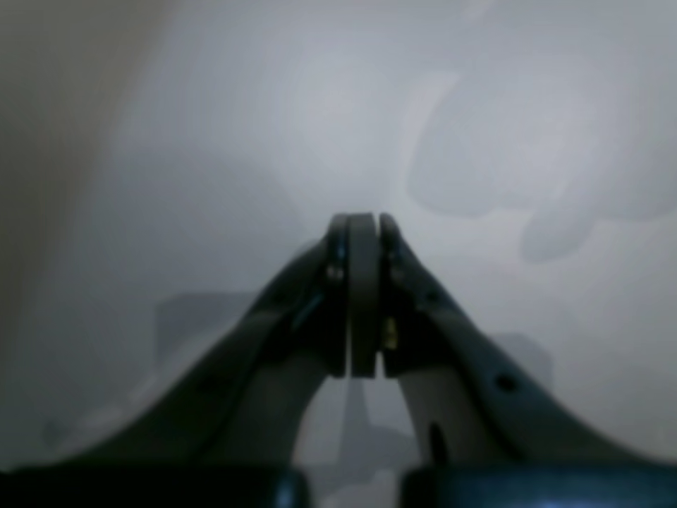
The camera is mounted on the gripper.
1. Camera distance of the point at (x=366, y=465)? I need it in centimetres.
Estimated at 14.7 centimetres.
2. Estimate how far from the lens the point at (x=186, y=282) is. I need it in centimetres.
16.3 centimetres or so.
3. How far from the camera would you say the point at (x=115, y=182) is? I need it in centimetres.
Roughly 16.9 centimetres.
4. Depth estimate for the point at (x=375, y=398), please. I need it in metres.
0.146 metres, roughly.
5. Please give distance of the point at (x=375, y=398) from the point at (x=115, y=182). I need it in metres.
It's about 0.141 metres.
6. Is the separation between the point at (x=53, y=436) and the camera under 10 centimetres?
no
